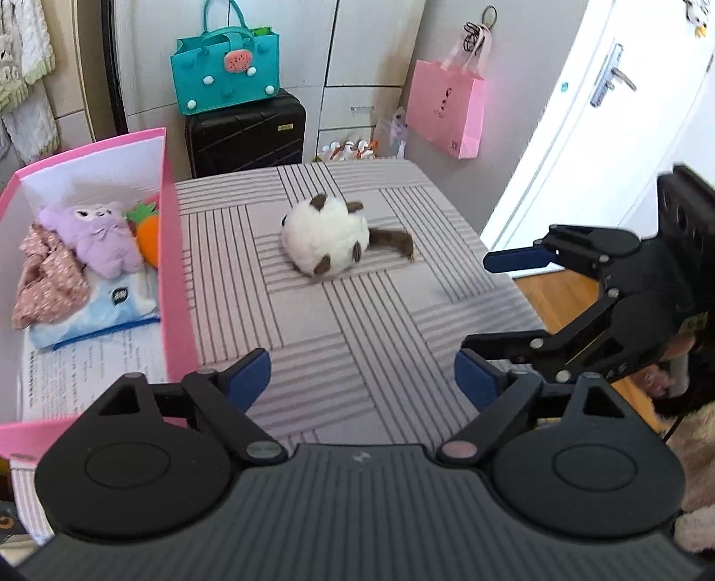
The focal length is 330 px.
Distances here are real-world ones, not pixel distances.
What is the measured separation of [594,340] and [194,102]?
0.97 m

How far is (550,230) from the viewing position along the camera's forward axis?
245 millimetres

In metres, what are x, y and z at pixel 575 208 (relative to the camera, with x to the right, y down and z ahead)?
(0.822, -0.254, 1.064)

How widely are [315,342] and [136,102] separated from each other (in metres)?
1.01

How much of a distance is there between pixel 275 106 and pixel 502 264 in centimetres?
85.7

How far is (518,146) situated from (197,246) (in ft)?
2.76

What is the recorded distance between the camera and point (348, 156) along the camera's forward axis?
1.28 m

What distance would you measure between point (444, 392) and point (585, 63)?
2.834 feet

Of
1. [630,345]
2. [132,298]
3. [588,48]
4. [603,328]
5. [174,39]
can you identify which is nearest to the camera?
[630,345]

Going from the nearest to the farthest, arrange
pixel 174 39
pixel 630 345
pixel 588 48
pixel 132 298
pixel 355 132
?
pixel 630 345, pixel 132 298, pixel 588 48, pixel 174 39, pixel 355 132

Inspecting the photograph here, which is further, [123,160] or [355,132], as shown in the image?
[355,132]

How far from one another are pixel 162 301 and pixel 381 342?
197 millimetres

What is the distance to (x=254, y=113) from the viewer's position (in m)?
0.82

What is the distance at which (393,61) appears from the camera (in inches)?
42.66

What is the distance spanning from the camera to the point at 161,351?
24.6 cm

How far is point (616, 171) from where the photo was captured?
0.95 metres

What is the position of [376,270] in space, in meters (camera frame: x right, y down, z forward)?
(0.017, -0.005, 0.358)

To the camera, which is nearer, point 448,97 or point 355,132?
point 448,97

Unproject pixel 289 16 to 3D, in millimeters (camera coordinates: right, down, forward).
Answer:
(-221, -811, 796)

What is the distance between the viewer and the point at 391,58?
3.516 ft

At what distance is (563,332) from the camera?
157 mm

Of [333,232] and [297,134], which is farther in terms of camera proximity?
[297,134]

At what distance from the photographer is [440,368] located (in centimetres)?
29.6
